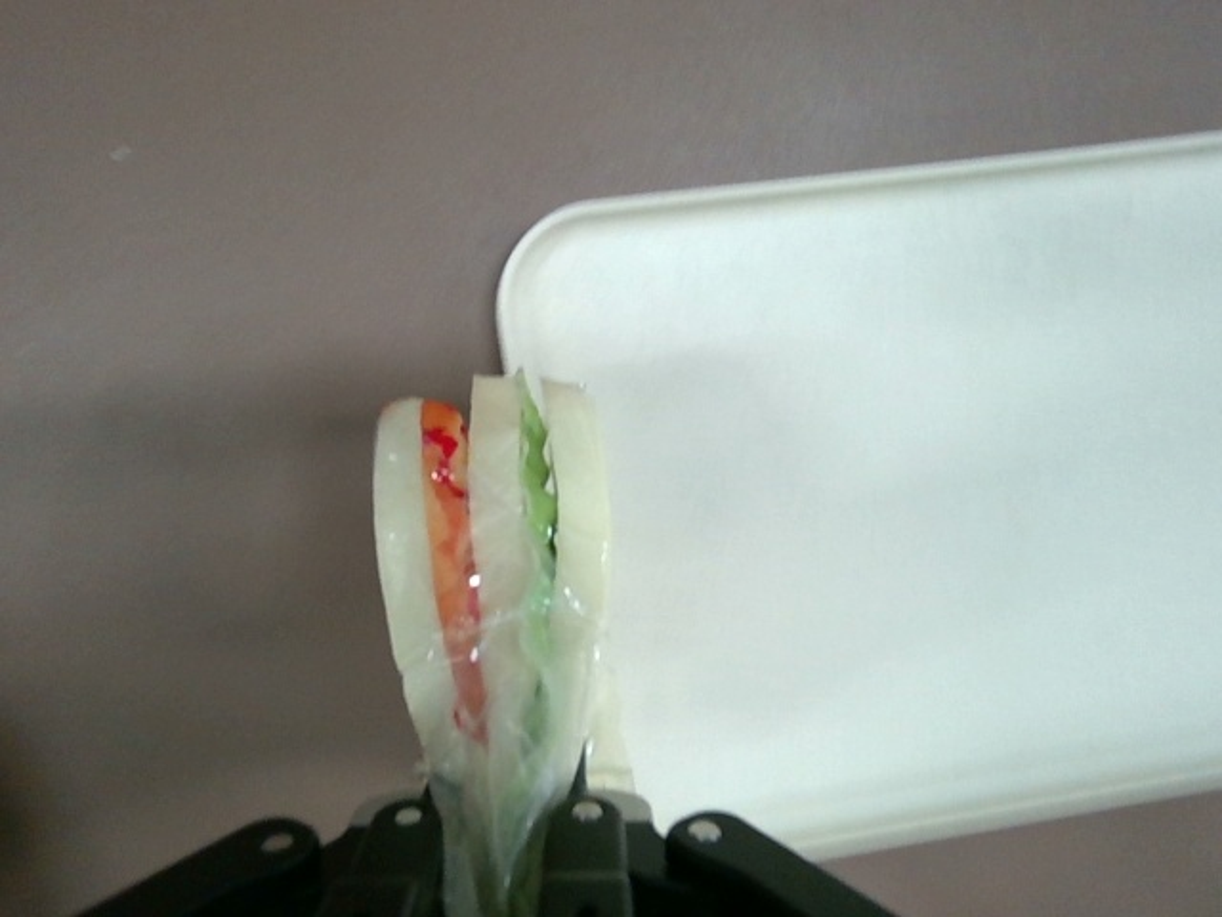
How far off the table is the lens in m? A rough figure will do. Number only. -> 0.27
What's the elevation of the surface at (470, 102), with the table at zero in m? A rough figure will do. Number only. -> 0.00
